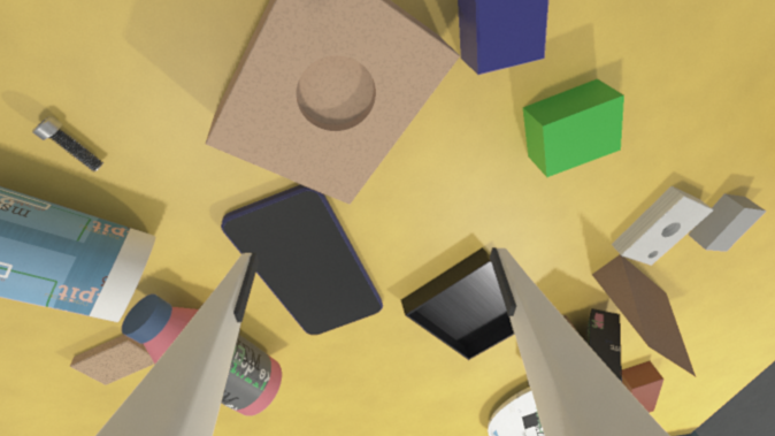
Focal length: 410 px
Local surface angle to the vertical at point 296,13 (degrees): 90 degrees
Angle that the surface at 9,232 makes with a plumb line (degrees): 30 degrees
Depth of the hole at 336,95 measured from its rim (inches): 0.3 in
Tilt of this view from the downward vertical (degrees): 42 degrees
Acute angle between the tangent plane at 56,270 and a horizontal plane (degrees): 34 degrees
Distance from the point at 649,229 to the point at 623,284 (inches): 2.2 in
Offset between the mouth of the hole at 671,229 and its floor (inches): 0.3 in
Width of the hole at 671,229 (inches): 0.7 in
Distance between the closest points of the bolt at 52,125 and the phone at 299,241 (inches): 2.9 in
